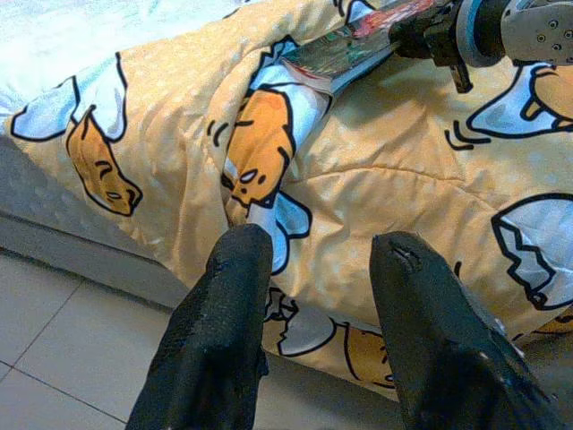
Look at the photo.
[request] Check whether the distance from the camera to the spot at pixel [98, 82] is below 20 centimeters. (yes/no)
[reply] no
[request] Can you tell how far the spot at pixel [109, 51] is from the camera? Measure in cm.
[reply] Estimated at 64.1 centimeters.
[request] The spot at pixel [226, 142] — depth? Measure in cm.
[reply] Looks like 44.3 centimeters.
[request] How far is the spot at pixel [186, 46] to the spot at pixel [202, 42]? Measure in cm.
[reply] Around 2.6 centimeters.
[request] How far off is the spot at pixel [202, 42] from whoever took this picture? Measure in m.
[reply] 0.558 meters from the camera.
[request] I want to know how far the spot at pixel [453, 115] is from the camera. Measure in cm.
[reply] Somewhere near 41.4 centimeters.
